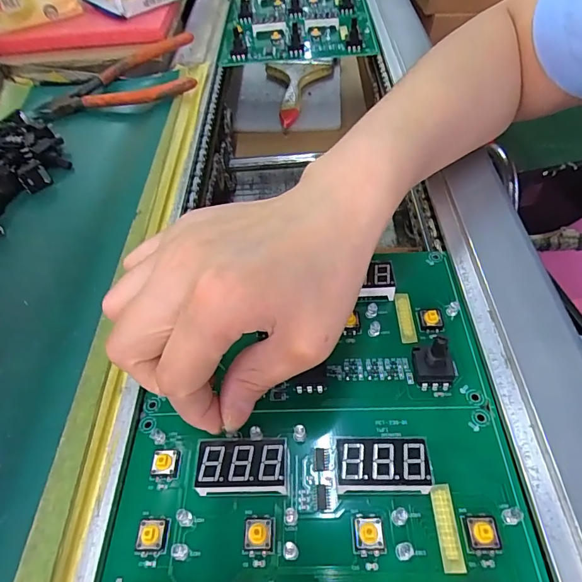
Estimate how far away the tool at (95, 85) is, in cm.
40.4
